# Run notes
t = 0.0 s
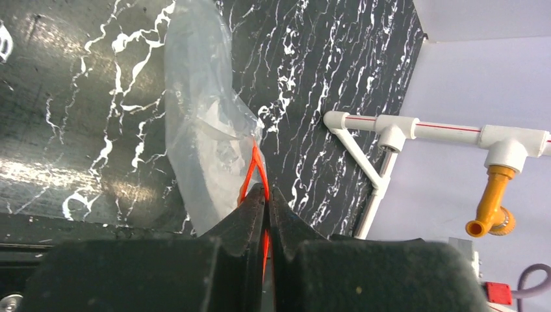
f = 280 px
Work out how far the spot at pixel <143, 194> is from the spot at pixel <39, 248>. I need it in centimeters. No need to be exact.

It comes to 11cm.

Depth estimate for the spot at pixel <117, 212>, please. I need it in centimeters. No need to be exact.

Maybe 31cm.

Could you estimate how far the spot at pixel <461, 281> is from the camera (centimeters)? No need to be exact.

3cm, roughly.

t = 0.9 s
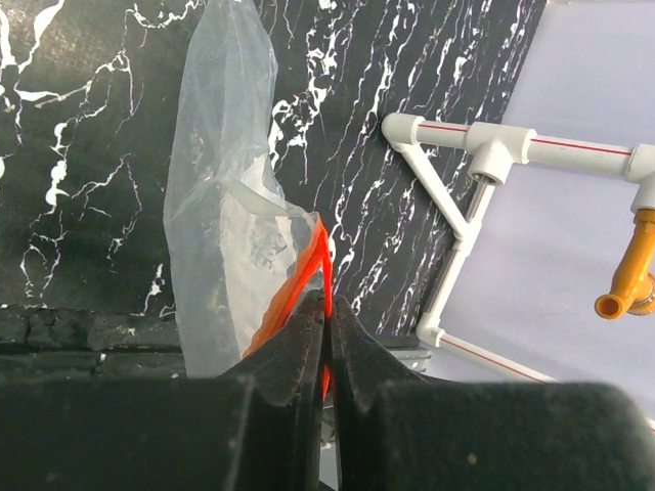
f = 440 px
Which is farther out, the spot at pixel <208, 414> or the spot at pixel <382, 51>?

The spot at pixel <382, 51> lies farther out.

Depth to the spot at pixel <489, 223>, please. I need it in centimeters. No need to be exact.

The spot at pixel <489, 223> sits about 86cm away.

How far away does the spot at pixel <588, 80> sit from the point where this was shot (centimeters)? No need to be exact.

Around 82cm.

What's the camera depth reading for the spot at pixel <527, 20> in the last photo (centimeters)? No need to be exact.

79cm.

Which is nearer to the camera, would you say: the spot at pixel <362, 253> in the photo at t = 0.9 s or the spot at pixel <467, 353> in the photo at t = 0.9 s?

It's the spot at pixel <362, 253> in the photo at t = 0.9 s.

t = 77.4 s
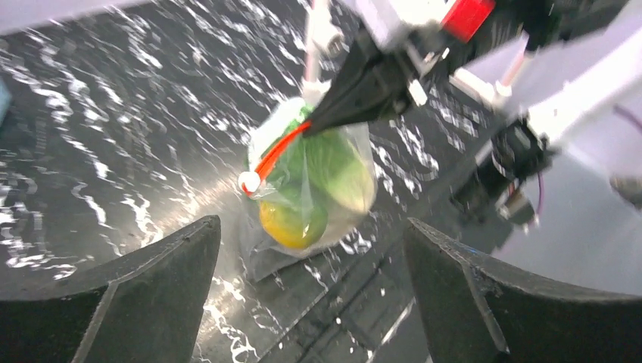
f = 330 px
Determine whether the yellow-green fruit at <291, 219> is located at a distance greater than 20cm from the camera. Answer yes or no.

Yes

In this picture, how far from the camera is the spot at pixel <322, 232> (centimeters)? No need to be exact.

The camera is 34cm from the spot at pixel <322, 232>.

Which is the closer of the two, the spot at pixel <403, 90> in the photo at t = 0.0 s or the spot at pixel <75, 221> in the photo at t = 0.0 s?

The spot at pixel <75, 221> in the photo at t = 0.0 s is closest.

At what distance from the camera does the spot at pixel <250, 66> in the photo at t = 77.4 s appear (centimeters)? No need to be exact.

The depth is 66cm.

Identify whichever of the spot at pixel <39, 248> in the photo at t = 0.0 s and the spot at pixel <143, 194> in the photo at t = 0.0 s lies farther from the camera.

That's the spot at pixel <143, 194> in the photo at t = 0.0 s.

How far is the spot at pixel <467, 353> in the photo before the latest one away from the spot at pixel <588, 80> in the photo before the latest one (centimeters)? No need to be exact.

Just about 57cm.

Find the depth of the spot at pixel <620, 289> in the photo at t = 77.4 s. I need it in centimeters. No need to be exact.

About 55cm.

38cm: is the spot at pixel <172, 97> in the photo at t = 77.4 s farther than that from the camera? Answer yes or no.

Yes

